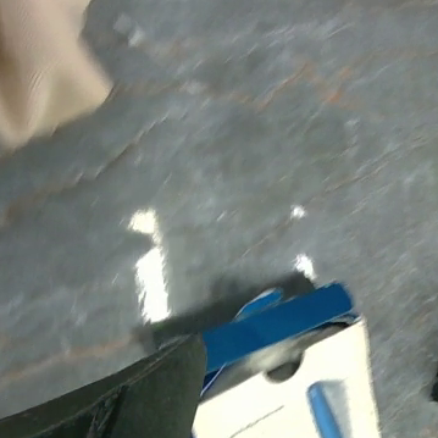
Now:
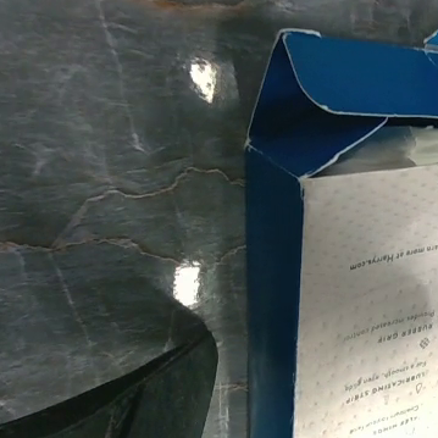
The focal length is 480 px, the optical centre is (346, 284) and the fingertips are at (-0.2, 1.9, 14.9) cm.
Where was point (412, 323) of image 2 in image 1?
out of view
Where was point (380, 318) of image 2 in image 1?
out of view
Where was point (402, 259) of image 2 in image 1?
[259, 422]
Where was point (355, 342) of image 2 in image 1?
out of view
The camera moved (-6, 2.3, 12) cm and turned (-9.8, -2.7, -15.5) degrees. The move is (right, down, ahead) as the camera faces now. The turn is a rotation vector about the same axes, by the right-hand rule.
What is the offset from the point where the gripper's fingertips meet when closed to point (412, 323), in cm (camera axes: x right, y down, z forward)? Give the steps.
Match in image 1: out of view, so can't triangulate
Estimated depth ≈ 15.1 cm
Right of the camera = (x - centre x) · depth / focal length = (412 - 346) · 15.1 / 480 = 2.1 cm
Down from the camera = (y - centre y) · depth / focal length = (323 - 284) · 15.1 / 480 = 1.2 cm
From the fingertips = (right, down, depth) - fingertips = (2.1, 1.2, 15.1) - (-0.2, 1.9, 14.9) = (2.3, -0.7, 0.2) cm
Is that point where the fingertips would close? maybe
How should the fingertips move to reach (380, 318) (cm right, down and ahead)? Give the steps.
Match in image 1: out of view, so can't triangulate
Estimated depth ≈ 14.1 cm
Right of the camera = (x - centre x) · depth / focal length = (380 - 346) · 14.1 / 480 = 1.0 cm
Down from the camera = (y - centre y) · depth / focal length = (318 - 284) · 14.1 / 480 = 1.0 cm
From the fingertips = (right, down, depth) - fingertips = (1.0, 1.0, 14.1) - (-0.2, 1.9, 14.9) = (1.2, -0.9, -0.8) cm
Is that point where the fingertips would close? maybe
